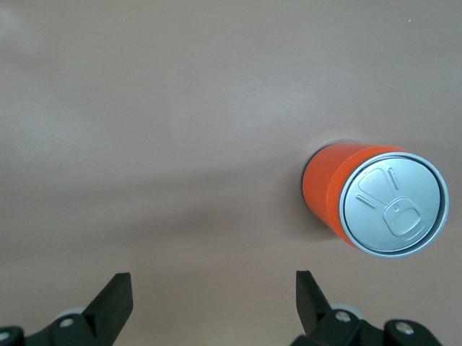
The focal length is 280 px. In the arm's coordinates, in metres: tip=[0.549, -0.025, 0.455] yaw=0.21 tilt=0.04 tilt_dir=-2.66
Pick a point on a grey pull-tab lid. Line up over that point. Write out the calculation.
Grey pull-tab lid: at (393, 207)
Where the gripper would land: (233, 174)
Error right in the image: about 0.247 m
Error up in the image: about -0.025 m
Image right, in the arm's axes = (cos(yaw), sin(yaw)) = (cos(0.21), sin(0.21)) = (0.978, 0.208)
Image up, in the arm's axes = (-sin(yaw), cos(yaw)) = (-0.208, 0.978)
Move = error right * image right + error up * image up = 0.247 * (0.978, 0.208) + (-0.025) * (-0.208, 0.978) = (0.247, 0.027) m
Target = tip + move = (0.549, -0.025) + (0.247, 0.027) = (0.796, 0.002) m
Distance to move = sqrt(0.247^2 + 0.027^2) = 0.248 m
Lined up before the move (within 0.02 m)? 0.248 >= 0.02, so no
